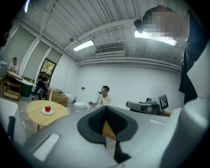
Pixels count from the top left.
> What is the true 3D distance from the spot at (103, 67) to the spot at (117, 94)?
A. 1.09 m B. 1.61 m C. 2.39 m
B
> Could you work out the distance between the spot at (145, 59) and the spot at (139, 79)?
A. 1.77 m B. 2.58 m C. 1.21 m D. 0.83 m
D
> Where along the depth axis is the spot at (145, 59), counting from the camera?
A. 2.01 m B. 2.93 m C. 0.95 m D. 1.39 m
D
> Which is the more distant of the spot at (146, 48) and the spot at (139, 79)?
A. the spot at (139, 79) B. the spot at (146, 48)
A
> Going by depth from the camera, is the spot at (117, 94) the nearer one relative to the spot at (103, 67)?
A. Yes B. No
A
